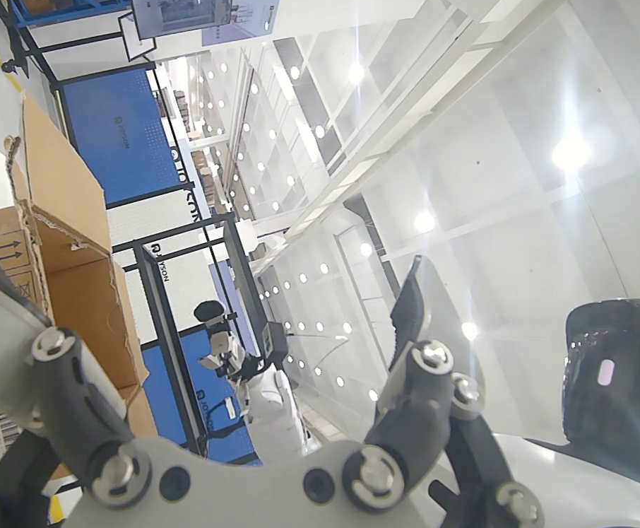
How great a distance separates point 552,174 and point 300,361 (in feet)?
16.689

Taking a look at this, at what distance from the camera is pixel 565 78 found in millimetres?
4812

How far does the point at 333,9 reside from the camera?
379.5 cm

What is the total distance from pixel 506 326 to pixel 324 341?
2.998 meters

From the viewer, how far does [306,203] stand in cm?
629.7

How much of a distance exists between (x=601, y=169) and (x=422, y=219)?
237.3cm

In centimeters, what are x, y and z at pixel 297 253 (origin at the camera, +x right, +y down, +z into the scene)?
(-44.7, -21.2, 686.2)

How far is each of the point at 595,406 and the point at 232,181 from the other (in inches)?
231.85

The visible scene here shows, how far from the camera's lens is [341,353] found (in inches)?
266.11

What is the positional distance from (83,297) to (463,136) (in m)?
6.057

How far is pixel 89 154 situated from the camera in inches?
119.37

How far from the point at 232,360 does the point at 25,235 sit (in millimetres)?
407

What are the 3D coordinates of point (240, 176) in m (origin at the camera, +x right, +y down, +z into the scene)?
(-1.415, -1.584, 5.931)

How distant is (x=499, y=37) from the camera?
466.5 centimetres

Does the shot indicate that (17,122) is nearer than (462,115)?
Yes

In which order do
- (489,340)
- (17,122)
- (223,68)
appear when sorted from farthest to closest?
(489,340), (223,68), (17,122)

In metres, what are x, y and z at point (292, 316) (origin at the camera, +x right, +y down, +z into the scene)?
(-0.542, 1.037, 6.823)

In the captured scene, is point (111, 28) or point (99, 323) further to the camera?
point (111, 28)

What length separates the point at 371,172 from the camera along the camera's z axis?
6298mm

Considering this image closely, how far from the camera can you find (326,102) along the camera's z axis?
212.62 inches

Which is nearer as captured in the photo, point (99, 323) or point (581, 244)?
point (99, 323)

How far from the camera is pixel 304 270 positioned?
686.8 centimetres

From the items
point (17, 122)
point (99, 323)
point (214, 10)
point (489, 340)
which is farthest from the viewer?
point (489, 340)
